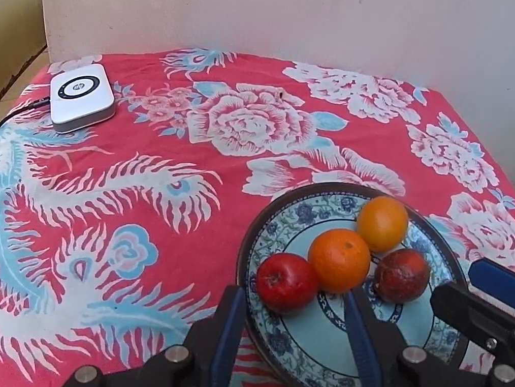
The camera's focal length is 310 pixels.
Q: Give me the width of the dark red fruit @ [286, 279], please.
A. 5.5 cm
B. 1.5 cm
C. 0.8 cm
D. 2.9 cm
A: D.
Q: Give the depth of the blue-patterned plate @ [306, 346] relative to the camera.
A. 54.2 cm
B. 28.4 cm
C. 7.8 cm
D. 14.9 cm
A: D.
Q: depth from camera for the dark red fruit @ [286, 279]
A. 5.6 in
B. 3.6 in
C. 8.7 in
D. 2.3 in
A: A.
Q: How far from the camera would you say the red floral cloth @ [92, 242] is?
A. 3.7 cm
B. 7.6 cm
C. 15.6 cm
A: C.
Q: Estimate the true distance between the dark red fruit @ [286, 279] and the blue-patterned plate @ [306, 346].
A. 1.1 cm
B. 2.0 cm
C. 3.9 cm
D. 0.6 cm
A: C.
